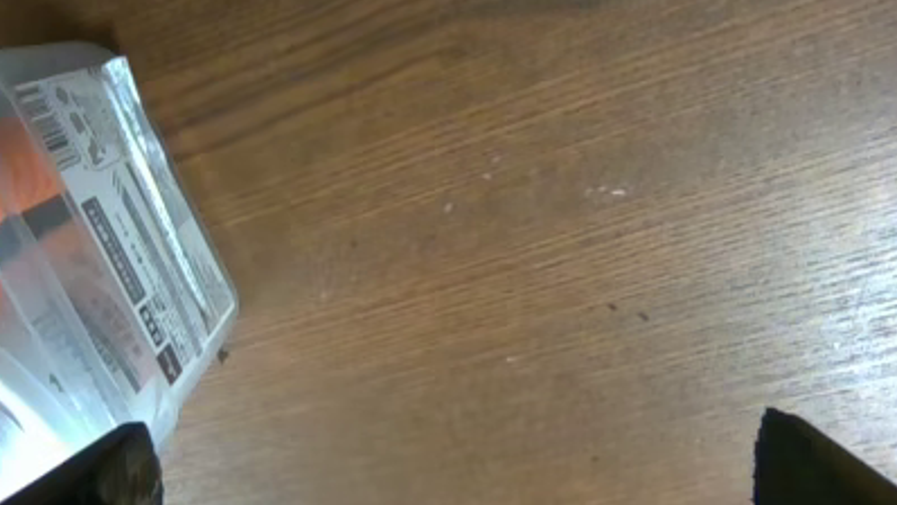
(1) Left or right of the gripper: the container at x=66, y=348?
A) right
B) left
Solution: B)
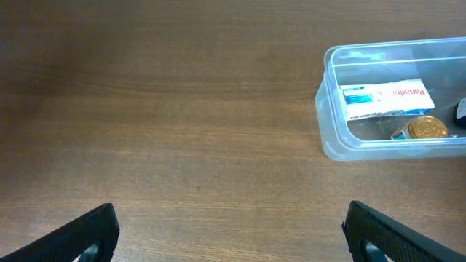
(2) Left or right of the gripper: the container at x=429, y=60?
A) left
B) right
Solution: B)
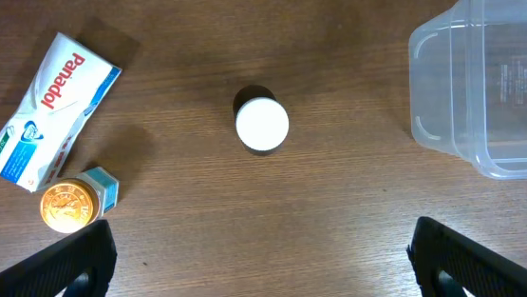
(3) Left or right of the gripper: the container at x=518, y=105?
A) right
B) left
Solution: A)
